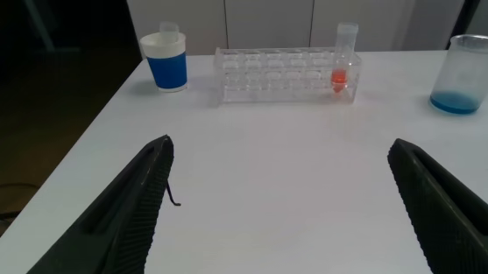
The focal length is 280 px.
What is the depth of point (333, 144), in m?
0.400
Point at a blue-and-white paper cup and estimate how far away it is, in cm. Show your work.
Position in the image: (165, 53)
Edges: (148, 62), (185, 61)
Span in the image = √((185 − 148)² + (62 − 61)²) = 37 px
True span ≈ 6.3 cm
Depth = focal length × true span ÷ span in the image = 280 × 6.3 ÷ 37 = 47.7 cm
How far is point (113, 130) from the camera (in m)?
0.435
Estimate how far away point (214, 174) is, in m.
0.357
